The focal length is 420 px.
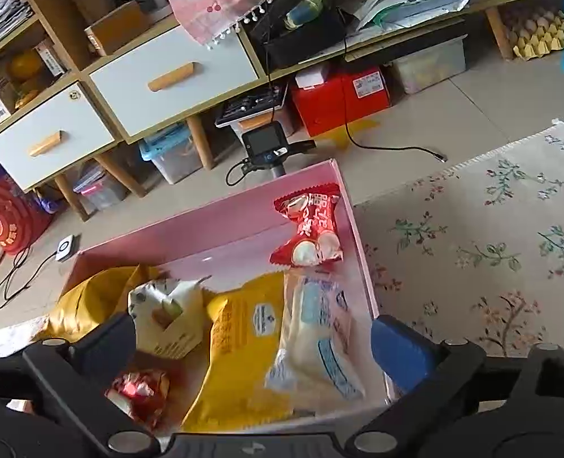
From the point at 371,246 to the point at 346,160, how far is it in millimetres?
651

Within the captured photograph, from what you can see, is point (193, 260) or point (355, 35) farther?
point (355, 35)

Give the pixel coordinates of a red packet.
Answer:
(310, 227)

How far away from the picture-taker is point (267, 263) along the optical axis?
32.2cm

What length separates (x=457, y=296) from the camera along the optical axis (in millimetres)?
241

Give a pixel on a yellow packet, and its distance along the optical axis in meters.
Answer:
(243, 362), 0.210 meters

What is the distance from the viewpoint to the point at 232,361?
8.36 inches

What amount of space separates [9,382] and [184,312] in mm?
188

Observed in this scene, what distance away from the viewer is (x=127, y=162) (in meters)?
1.128

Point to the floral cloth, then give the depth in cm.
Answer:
(536, 244), 24.0 cm

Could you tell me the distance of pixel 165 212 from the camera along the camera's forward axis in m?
1.062

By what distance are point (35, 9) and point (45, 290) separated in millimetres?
743

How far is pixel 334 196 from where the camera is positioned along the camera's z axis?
1.013ft

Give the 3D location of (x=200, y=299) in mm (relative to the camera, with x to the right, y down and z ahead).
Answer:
(-51, 45, 262)

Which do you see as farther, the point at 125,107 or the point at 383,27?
the point at 125,107

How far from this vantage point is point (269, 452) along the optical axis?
56 mm

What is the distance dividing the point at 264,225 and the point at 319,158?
64.5 centimetres

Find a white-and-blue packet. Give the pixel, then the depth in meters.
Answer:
(319, 340), 0.193 meters

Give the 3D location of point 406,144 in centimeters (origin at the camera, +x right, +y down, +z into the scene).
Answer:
(27.4, -18.3, 88.0)

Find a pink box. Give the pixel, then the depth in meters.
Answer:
(197, 227), 0.343 meters

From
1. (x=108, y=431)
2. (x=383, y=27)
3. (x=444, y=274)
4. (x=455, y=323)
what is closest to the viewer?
(x=108, y=431)

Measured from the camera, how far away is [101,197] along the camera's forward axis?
3.821 ft
